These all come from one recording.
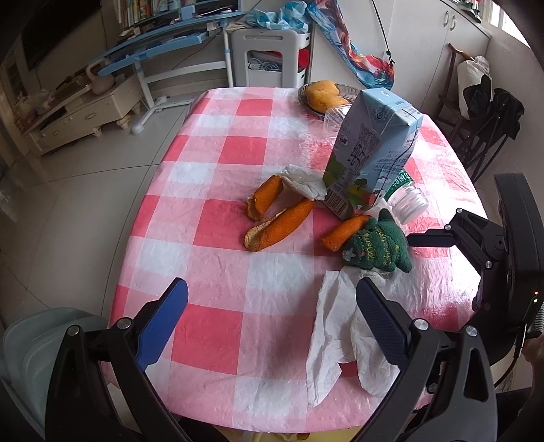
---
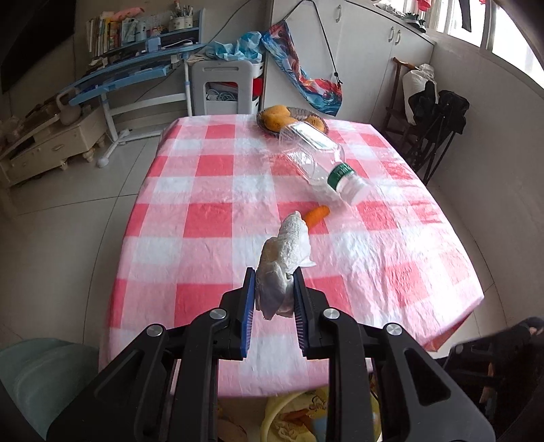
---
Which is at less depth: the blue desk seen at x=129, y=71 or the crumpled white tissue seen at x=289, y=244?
The crumpled white tissue is closer.
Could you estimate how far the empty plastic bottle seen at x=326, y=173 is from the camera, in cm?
The depth is 26.2 centimeters.
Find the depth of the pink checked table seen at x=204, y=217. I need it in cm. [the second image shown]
Its depth is about 23.7 centimeters.
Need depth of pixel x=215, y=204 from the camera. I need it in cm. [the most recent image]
Roughly 25.2 centimeters.
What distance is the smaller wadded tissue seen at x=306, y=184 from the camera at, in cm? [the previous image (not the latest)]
Depth: 18.8 centimeters.
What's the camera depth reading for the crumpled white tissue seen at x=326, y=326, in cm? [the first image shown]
Estimated at 14.0 centimeters.
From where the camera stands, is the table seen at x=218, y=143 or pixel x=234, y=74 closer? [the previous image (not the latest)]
The table seen at x=218, y=143 is nearer the lens.
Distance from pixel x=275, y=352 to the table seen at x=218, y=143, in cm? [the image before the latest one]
I get 24.8 centimeters.
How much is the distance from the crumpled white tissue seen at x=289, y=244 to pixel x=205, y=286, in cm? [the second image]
The distance is about 10.5 centimeters.
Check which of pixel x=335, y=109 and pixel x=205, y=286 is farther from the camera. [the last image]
My answer is pixel x=335, y=109.
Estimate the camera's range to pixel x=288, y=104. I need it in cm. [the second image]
Pixel x=288, y=104 sits about 113.1 centimeters away.
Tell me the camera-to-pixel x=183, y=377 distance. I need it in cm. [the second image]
Roughly 4.5 centimeters.
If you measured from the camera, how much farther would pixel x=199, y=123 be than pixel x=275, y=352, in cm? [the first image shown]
14.3 centimeters more distance.
